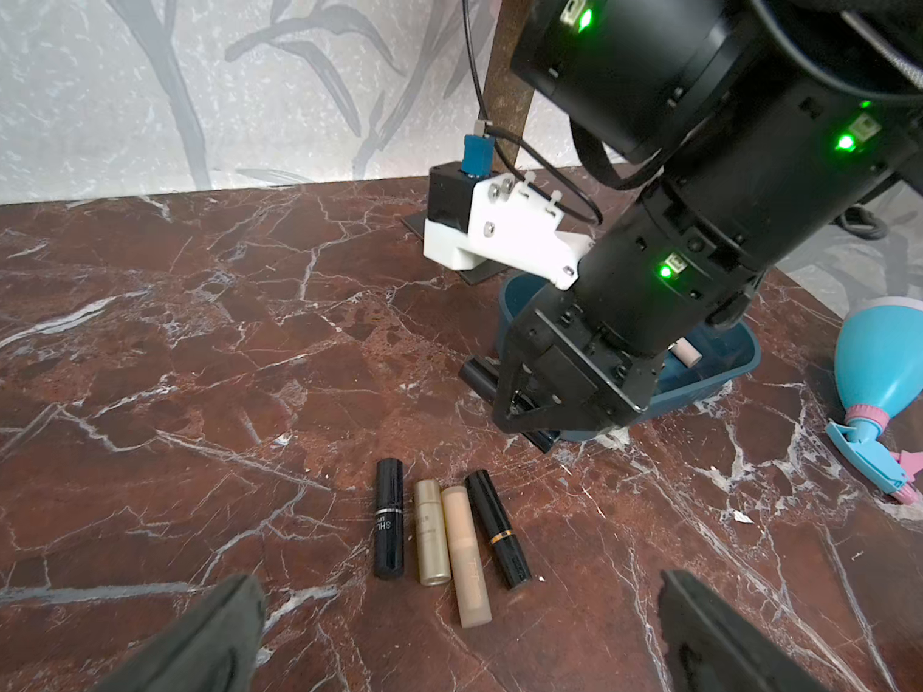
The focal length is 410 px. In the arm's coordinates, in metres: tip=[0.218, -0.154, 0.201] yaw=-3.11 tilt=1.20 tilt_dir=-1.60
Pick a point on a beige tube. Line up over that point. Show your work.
Beige tube: at (457, 512)
Spot straight below the gripper: (399, 688)
Offset right in the picture ≈ 0.031 m
Offset up in the picture ≈ 0.094 m
Picture right, in the arm's axes = (cos(yaw), sin(yaw)) = (cos(-3.11), sin(-3.11)) = (-1.000, -0.032)
Picture up, in the arm's axes = (-sin(yaw), cos(yaw)) = (0.032, -1.000)
Move = offset right × picture right + offset up × picture up = 0.031 × (-1.000, -0.032) + 0.094 × (0.032, -1.000) = (-0.028, -0.095) m
Goal = tip + move = (0.218, -0.154) + (-0.028, -0.095) = (0.190, -0.249) m
Length of the move = √((-0.028)² + (-0.095)²) = 0.099 m
Lined up before the move (within 0.02 m)? 0.099 ≥ 0.02, so no
